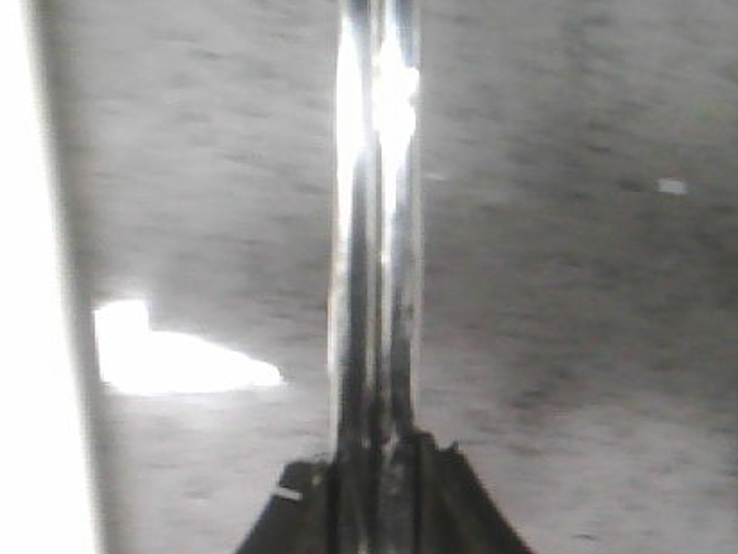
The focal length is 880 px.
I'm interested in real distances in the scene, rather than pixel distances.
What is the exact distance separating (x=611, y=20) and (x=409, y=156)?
51 millimetres

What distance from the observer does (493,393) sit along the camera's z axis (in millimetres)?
201

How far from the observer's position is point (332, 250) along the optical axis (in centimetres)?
19.5

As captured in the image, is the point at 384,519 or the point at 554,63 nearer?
the point at 384,519

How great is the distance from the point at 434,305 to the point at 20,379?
9.3 centimetres

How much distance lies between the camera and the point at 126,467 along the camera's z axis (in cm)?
20.0

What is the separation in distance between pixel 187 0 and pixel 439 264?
0.078 metres

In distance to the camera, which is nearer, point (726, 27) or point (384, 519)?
point (384, 519)

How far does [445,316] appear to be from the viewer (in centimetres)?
19.8

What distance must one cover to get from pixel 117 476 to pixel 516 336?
96mm

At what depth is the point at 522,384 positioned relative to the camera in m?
0.201

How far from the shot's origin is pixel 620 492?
206 millimetres

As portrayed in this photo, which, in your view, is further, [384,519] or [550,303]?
[550,303]

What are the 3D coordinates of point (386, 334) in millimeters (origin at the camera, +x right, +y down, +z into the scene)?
(2, 8, 121)

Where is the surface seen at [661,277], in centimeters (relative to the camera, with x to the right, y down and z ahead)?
(6.5, 0.0, 19.8)

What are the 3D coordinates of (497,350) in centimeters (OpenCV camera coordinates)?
(2.9, 1.7, 20.0)

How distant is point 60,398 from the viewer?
0.197 meters

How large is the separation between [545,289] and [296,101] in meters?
0.069

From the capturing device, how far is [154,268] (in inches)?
7.65

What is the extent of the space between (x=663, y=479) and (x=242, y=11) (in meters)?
0.141

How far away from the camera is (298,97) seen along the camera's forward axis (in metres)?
0.190
